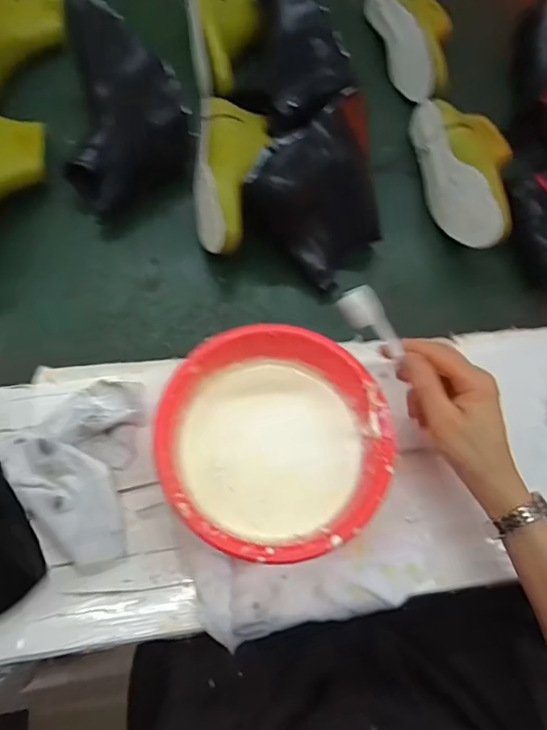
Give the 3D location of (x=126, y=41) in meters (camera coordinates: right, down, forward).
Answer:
(-0.181, -0.397, 0.615)

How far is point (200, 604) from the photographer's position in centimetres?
40.1

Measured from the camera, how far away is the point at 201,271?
0.599 meters

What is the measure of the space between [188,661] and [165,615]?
9.5 centimetres

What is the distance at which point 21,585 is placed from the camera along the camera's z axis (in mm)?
297

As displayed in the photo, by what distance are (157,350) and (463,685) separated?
43.4cm

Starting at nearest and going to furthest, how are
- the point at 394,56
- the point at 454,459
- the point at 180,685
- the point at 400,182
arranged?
the point at 454,459 < the point at 180,685 < the point at 400,182 < the point at 394,56

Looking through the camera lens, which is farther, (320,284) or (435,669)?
(320,284)

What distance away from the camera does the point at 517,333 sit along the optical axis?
0.541m

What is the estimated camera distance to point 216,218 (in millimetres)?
540

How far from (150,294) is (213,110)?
9.73 inches

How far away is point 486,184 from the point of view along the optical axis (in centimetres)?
57.6

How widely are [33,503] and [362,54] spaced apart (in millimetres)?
774

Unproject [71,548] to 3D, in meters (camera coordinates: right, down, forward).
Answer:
(-0.170, 0.154, 0.418)

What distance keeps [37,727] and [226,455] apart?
3.083ft

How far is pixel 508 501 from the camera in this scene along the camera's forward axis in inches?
15.54

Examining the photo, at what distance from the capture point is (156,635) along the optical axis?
40.1 centimetres

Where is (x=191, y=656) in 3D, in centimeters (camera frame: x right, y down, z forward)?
(-7.8, 27.5, 47.0)

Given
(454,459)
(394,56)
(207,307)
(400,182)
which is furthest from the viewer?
(394,56)

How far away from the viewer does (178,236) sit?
60.7cm

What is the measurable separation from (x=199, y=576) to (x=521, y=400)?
1.188 ft

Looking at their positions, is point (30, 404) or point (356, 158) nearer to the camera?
point (30, 404)

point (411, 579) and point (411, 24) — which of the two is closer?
point (411, 579)
